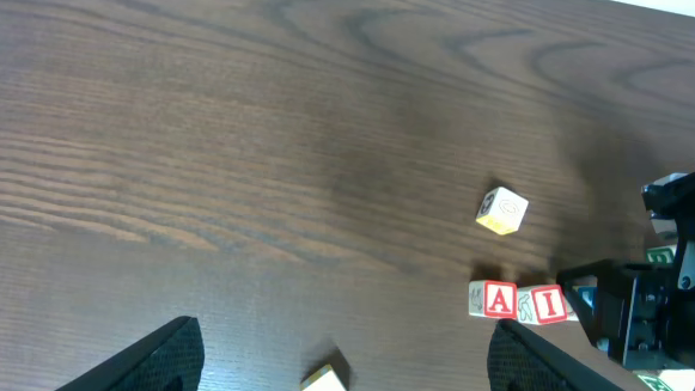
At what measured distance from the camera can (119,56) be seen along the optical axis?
36.6 cm

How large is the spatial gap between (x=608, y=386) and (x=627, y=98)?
48.2cm

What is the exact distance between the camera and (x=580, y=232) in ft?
1.270

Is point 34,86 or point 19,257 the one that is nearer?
point 19,257

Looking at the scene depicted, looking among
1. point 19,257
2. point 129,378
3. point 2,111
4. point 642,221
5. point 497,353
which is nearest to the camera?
point 129,378

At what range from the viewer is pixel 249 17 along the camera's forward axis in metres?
0.396

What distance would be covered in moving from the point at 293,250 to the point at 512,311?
194 millimetres

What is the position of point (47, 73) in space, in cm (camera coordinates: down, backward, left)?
(-11.2, -35.3, 27.7)

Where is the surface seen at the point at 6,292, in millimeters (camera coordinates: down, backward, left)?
(78, -304, 274)

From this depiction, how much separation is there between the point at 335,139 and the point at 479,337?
8.86 inches

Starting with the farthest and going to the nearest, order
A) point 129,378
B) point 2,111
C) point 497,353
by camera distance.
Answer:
point 2,111, point 497,353, point 129,378

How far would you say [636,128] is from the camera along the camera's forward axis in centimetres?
42.8

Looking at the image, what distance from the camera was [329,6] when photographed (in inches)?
16.24

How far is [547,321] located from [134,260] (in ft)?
1.158

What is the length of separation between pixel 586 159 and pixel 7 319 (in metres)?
0.549

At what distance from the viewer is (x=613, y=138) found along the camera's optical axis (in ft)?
1.379

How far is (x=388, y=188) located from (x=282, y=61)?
165mm

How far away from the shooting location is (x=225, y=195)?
34.8 centimetres

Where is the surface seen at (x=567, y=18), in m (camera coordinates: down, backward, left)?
(-0.206, -0.454, -0.256)

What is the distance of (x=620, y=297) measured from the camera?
24.9 cm

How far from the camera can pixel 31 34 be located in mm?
359

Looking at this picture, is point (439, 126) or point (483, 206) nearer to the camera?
point (483, 206)

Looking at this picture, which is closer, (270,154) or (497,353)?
(497,353)
